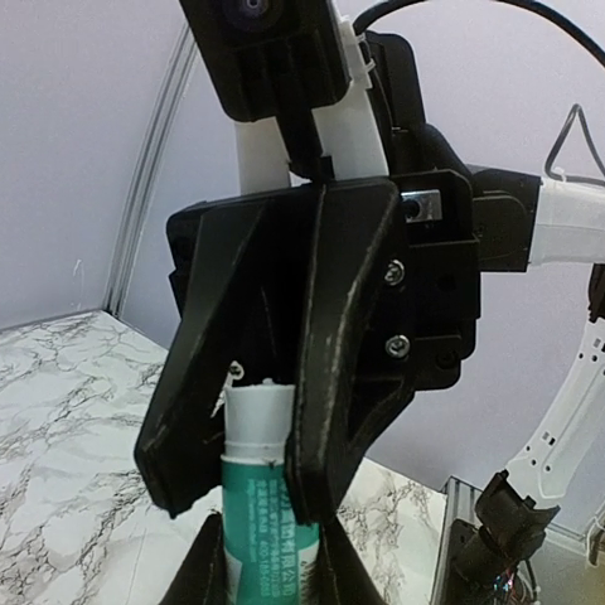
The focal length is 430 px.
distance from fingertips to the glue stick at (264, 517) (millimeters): 29
